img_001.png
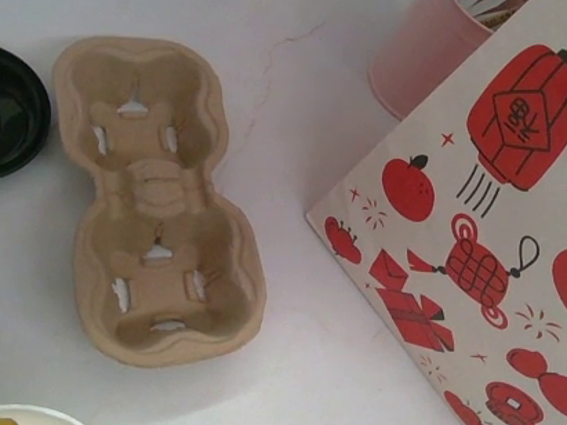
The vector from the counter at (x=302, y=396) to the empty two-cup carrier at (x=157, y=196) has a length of 6.1 inches.
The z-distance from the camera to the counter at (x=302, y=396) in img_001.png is 13.5 inches.
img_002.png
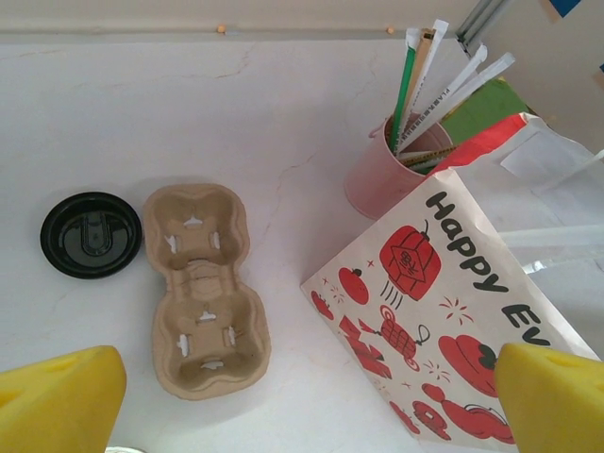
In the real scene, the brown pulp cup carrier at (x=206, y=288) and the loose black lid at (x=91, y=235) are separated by 5.4 inches, point to point.
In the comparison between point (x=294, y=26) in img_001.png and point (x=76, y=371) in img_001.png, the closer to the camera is point (x=76, y=371) in img_001.png.
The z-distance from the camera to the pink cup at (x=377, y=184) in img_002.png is 17.5 inches.
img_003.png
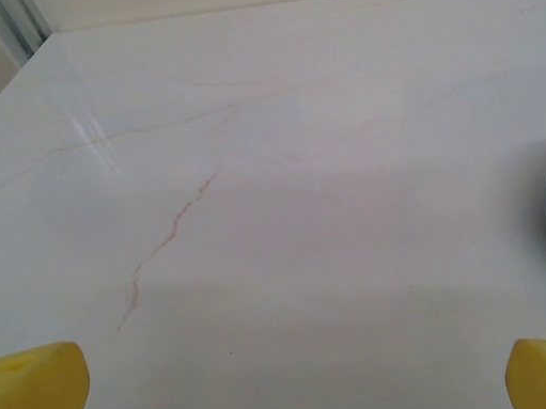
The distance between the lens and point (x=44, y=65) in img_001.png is 15.0 inches.
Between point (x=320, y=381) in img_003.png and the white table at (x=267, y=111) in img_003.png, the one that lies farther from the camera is the white table at (x=267, y=111) in img_003.png.
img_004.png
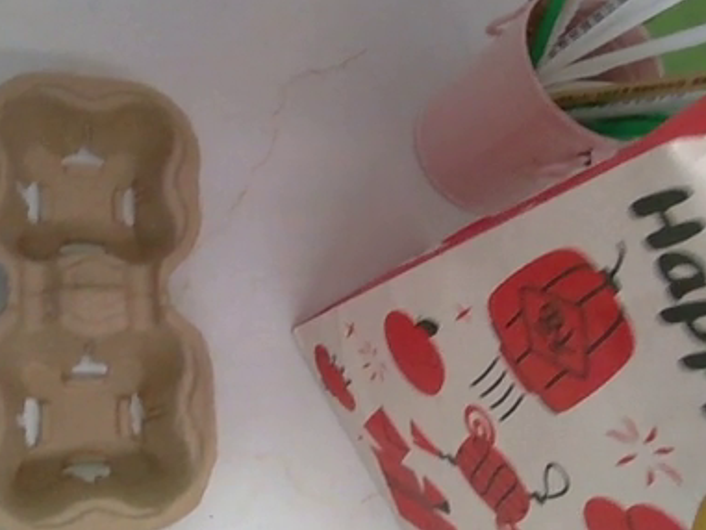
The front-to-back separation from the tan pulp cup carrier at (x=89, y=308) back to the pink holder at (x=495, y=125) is 3.4 inches.
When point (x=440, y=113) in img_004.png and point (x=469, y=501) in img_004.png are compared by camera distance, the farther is point (x=440, y=113) in img_004.png.
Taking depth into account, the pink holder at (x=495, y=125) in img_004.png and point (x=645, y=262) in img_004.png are 8.7 inches apart.
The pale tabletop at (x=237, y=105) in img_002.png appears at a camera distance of 20.3 inches.
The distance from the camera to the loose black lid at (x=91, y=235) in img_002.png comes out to 15.0 inches.
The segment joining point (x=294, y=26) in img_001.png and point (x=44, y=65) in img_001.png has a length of 8.2 inches.
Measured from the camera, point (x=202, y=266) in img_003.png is 7.9 inches away.
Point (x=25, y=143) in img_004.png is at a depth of 13.9 inches.
